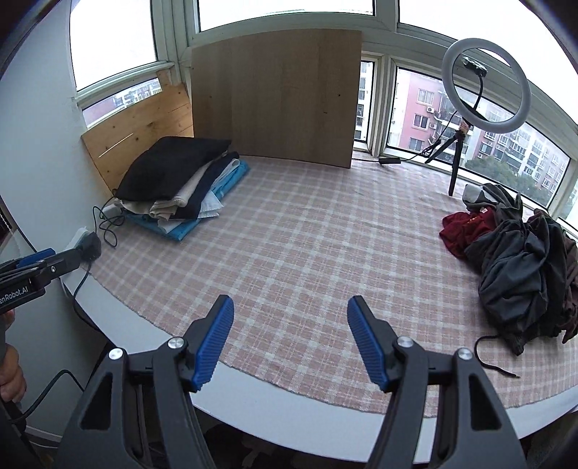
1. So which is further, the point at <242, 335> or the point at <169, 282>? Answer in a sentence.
Out of the point at <242, 335> and the point at <169, 282>, the one further from the camera is the point at <169, 282>.
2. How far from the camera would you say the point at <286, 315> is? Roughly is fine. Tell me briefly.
The point at <286, 315> is at a depth of 0.35m.
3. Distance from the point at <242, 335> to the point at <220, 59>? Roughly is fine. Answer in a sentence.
Between the point at <220, 59> and the point at <242, 335>, the distance is 0.78m.
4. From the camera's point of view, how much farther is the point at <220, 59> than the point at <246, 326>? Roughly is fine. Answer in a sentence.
Compared with the point at <246, 326>, the point at <220, 59> is farther from the lens by 0.18m.
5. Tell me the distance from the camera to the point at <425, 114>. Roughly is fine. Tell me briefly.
The point at <425, 114> is at a depth of 0.54m.
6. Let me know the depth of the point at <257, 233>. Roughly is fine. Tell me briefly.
The point at <257, 233> sits 0.48m from the camera.
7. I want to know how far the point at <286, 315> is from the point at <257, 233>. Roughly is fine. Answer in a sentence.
Between the point at <286, 315> and the point at <257, 233>, the distance is 0.20m.
